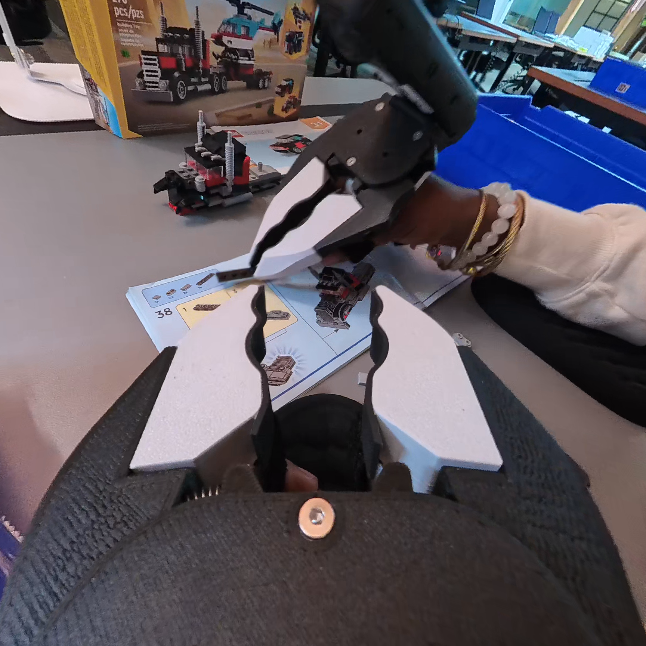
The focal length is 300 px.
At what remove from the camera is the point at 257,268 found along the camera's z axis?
21.9cm

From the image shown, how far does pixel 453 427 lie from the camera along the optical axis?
69 mm

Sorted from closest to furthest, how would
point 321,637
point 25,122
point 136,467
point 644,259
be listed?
point 321,637 → point 136,467 → point 644,259 → point 25,122

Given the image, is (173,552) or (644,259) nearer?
(173,552)

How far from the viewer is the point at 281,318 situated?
0.723 feet

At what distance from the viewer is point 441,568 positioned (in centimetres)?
4.6

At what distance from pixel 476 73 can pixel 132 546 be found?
5.163m

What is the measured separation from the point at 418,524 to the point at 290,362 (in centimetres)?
15.5

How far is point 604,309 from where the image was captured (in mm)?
243

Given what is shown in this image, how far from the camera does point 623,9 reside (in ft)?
14.200

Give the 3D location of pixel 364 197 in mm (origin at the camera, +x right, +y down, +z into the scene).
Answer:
(26, -81, 189)

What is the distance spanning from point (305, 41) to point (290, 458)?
0.494 metres

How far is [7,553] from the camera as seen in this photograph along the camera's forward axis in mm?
119

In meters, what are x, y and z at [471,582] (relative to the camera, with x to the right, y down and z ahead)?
(0.021, 0.036, 0.044)

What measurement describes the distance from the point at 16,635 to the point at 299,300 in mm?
204

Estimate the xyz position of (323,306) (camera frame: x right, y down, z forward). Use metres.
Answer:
(-0.001, -0.014, 0.237)

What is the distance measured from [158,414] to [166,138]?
383 mm

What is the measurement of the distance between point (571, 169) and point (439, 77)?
269 millimetres

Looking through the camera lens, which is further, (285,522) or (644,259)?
(644,259)

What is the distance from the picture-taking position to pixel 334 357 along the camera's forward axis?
210mm

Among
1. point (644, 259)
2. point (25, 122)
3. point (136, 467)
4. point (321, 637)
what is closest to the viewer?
point (321, 637)

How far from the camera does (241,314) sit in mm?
105

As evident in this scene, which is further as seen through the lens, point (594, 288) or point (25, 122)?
point (25, 122)
